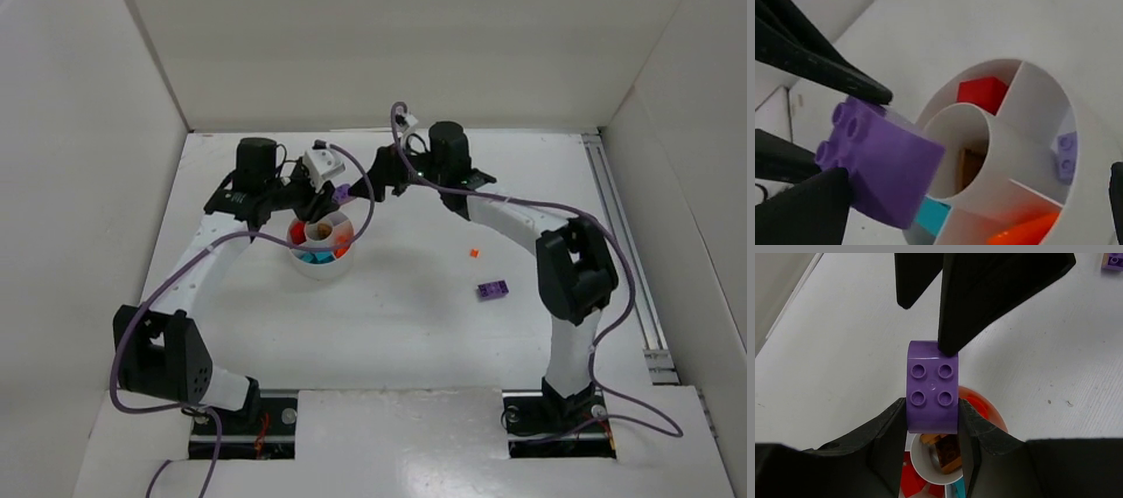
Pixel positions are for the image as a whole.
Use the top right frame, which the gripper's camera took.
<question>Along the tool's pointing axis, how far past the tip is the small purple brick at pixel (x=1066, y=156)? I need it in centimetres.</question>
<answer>roughly 9.4 centimetres</answer>
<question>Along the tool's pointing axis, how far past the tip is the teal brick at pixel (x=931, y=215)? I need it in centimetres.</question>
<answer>roughly 5.9 centimetres</answer>
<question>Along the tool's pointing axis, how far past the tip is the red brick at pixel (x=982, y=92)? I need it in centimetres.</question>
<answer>roughly 13.2 centimetres</answer>
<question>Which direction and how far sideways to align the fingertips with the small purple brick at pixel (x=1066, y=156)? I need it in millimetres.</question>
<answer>54 millimetres right</answer>
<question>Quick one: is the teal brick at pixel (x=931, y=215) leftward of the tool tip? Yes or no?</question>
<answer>yes</answer>
